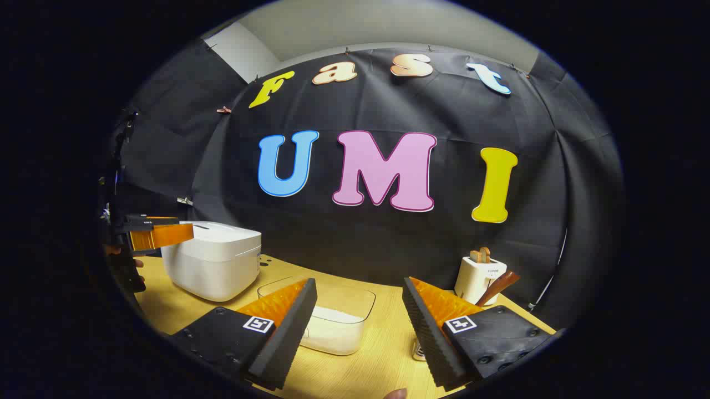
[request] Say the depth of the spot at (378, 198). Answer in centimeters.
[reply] 61.8cm
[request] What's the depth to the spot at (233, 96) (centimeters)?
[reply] 74.9cm
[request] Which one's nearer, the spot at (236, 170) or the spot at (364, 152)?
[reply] The spot at (364, 152)
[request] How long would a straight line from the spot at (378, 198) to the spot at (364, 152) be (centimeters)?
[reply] 19.7cm
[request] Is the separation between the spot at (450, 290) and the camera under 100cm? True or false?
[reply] True
